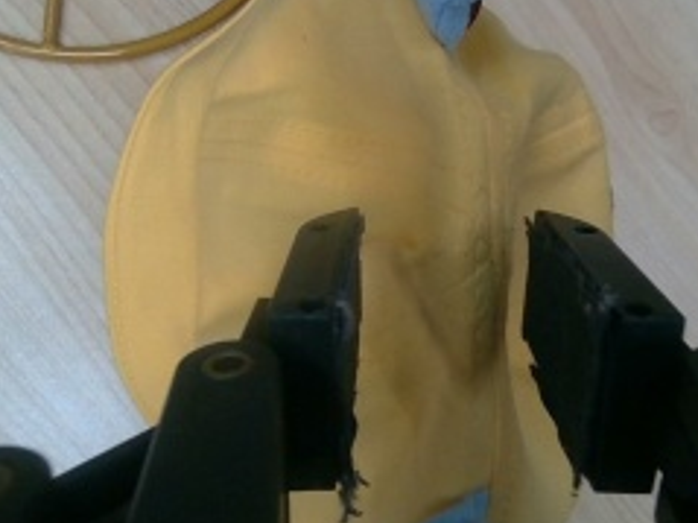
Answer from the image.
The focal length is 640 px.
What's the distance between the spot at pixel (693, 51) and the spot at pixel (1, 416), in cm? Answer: 30.3 centimetres.
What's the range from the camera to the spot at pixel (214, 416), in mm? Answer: 63 millimetres.
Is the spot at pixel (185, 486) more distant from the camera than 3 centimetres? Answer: Yes.
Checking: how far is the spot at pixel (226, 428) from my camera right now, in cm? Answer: 6.2 centimetres.
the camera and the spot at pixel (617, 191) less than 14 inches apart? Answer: Yes.
